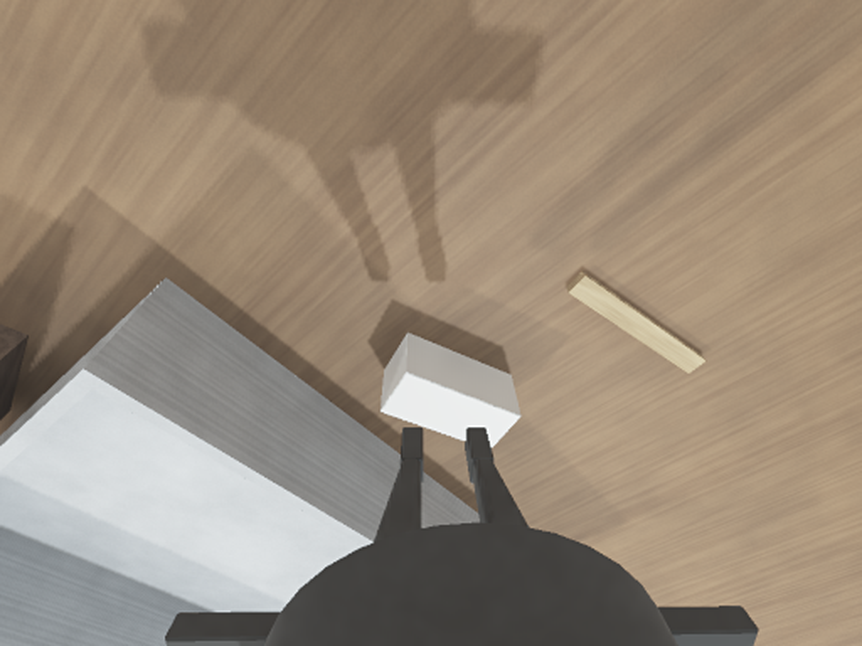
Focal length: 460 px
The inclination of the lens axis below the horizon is 55°.
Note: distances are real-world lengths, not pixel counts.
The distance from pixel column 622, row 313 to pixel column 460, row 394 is 0.080 meters.
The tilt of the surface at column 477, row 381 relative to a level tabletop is 90°.
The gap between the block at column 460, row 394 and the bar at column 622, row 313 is 0.052 meters.
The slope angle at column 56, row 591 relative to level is 90°.
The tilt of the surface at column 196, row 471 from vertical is 90°.
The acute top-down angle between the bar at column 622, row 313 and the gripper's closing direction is 34°.
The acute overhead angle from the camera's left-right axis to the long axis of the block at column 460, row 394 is 28°.
